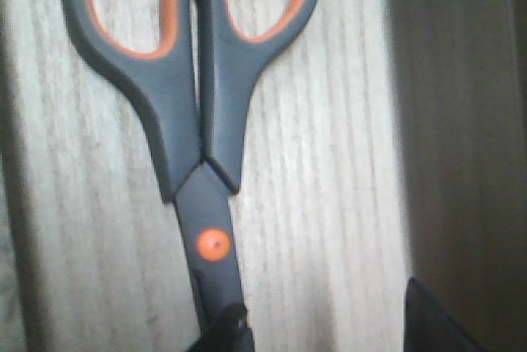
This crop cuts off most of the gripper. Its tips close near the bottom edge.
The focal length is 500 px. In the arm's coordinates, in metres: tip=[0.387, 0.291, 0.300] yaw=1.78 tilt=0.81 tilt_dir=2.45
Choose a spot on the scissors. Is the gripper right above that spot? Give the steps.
Scissors: at (195, 140)
Where the gripper would land: (232, 321)
Offset right in the picture ≈ -0.018 m
Offset up in the picture ≈ 0.052 m
Picture right, in the arm's axes = (cos(yaw), sin(yaw)) = (cos(1.78), sin(1.78)) = (-0.208, 0.978)
Picture up, in the arm's axes = (-sin(yaw), cos(yaw)) = (-0.978, -0.208)
Move = offset right × picture right + offset up × picture up = -0.018 × (-0.208, 0.978) + 0.052 × (-0.978, -0.208) = (-0.047, -0.028) m
Target = tip + move = (0.387, 0.291) + (-0.047, -0.028) = (0.340, 0.263) m
Distance to move = √((-0.047)² + (-0.028)²) = 0.055 m
Lined up (within 0.02 m)? 0.055 ≥ 0.02, so no
